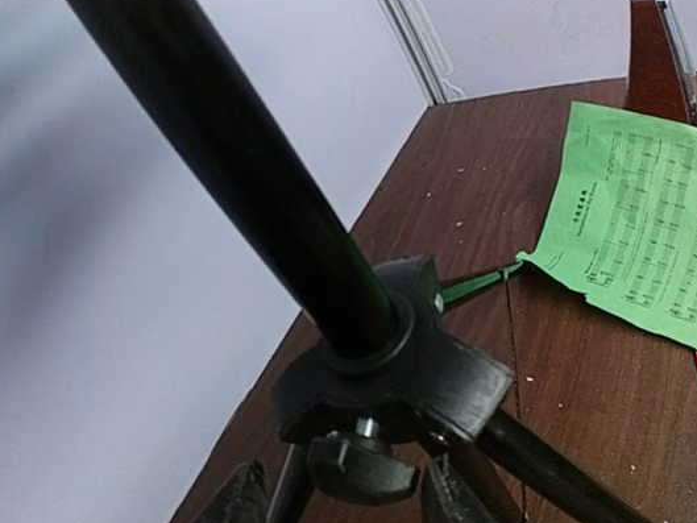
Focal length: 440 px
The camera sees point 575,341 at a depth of 33.0 centimetres.
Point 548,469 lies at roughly 9.9 centimetres from the camera.
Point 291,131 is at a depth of 53.8 centimetres.
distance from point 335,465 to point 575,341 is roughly 30.7 centimetres
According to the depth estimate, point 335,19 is 59.9 centimetres from the camera.
